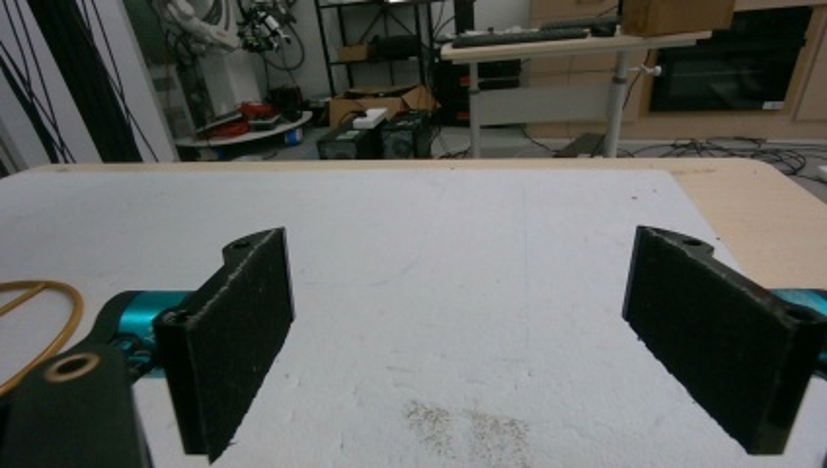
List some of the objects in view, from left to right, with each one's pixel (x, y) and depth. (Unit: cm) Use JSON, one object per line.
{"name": "white desk", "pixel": [289, 125], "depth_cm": 295.6}
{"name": "cardboard box", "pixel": [344, 108], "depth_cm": 267.9}
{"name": "cardboard box", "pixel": [350, 53], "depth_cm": 304.0}
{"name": "white desk", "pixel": [457, 314], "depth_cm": 24.6}
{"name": "black keyboard", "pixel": [488, 39], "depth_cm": 144.3}
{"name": "white desk", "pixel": [590, 104], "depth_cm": 177.8}
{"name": "black keyboard", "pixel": [603, 20], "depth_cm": 147.2}

